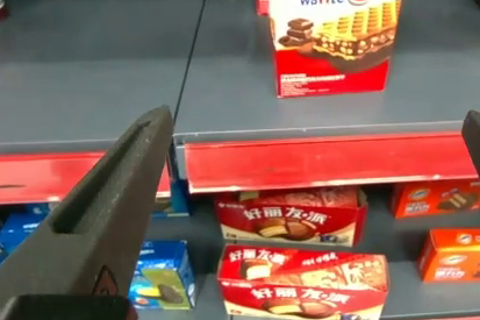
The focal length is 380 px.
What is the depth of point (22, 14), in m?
0.441
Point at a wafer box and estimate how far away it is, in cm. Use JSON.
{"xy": [338, 2], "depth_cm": 27.9}
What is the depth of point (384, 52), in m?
0.310
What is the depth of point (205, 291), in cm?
57.8
